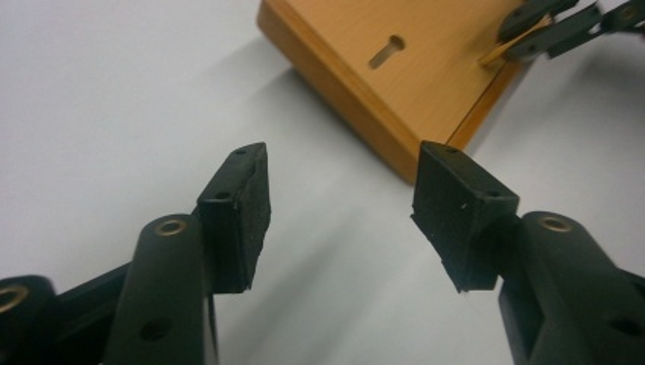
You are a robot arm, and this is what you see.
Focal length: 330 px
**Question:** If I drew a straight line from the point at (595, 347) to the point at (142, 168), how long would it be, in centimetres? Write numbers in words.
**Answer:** seventeen centimetres

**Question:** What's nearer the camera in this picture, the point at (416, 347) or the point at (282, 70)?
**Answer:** the point at (416, 347)

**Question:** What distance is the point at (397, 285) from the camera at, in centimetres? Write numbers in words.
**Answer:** fifteen centimetres

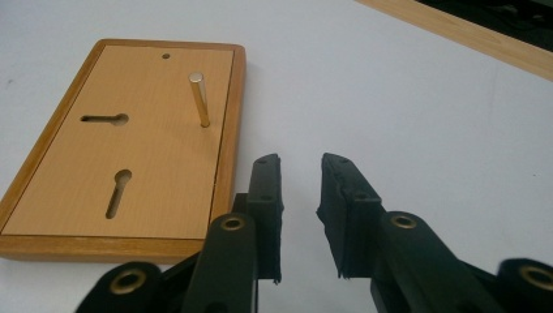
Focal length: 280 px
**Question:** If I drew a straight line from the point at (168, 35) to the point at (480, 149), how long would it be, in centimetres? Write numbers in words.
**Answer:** twenty-nine centimetres

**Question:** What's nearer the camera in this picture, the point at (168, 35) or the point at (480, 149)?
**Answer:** the point at (480, 149)

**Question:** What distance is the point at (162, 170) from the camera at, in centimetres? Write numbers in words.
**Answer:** seventeen centimetres

